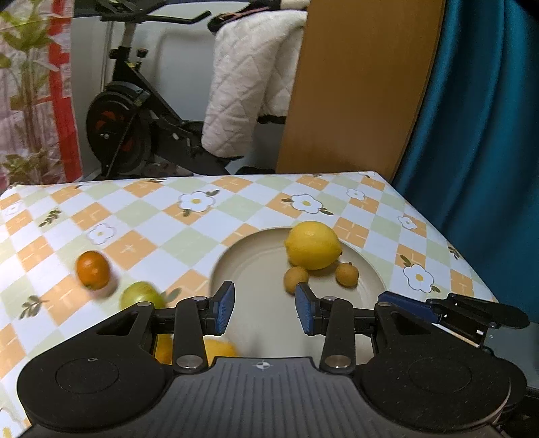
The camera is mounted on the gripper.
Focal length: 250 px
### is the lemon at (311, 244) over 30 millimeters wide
yes

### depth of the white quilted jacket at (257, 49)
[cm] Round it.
Maybe 57 centimeters.

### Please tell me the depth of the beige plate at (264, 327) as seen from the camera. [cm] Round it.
Around 23 centimeters.

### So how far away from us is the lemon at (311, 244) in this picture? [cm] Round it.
It's roughly 27 centimeters from the lens.

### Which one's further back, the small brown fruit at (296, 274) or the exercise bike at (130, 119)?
Farther: the exercise bike

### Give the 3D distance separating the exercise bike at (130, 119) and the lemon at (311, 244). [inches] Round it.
About 42 inches, straight-line.

